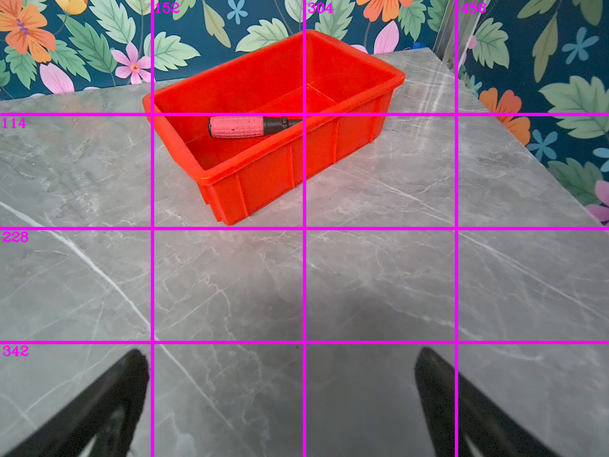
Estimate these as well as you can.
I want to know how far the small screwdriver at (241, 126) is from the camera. Roughly 0.26 m.
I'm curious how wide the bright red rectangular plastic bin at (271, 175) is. 0.14 m or so.
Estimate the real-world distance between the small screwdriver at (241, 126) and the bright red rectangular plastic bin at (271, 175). I get 0.08 m.
